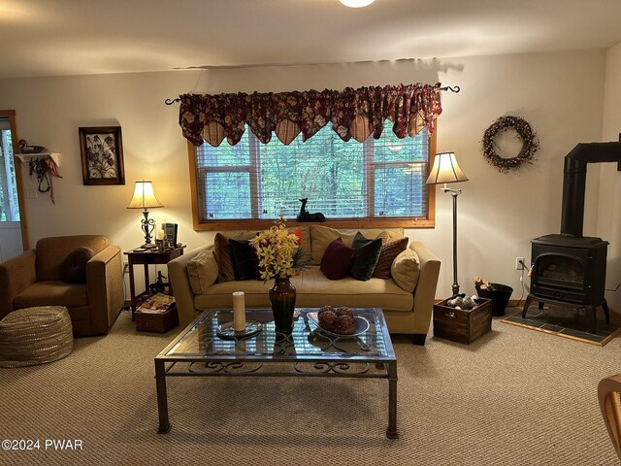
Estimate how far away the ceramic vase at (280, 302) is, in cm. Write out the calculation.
Endpoints: (282, 277), (282, 334)
Physical size ~ 33.8 cm
Size in pixels = 334 - 277 = 57 px
Focal length ~ 400 px
Distance = focal length * physical size / size in pixels = 400 * 33.8 / 57 = 237.2 cm
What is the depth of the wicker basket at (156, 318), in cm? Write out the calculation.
Endpoints: (135, 323), (178, 319)
Physical size ~ 38.5 cm
Size in pixels = sqrt((178 - 135)**2 + (323 - 319)**2) = 43 px
Distance = focal length * physical size / size in pixels = 400 * 38.5 / 43 = 358.1 cm
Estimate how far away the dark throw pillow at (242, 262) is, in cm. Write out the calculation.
Endpoints: (241, 239), (248, 280)
Physical size ~ 34.8 cm
Size in pixels = sqrt((248 - 241)**2 + (280 - 239)**2) = 42 px
Distance = focal length * physical size / size in pixels = 400 * 34.8 / 42 = 331.4 cm
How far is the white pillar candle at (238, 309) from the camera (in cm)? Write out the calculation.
Endpoints: (238, 291), (240, 333)
Physical size ~ 24.7 cm
Size in pixels = sqrt((240 - 238)**2 + (333 - 291)**2) = 42 px
Distance = focal length * physical size / size in pixels = 400 * 24.7 / 42 = 235.2 cm
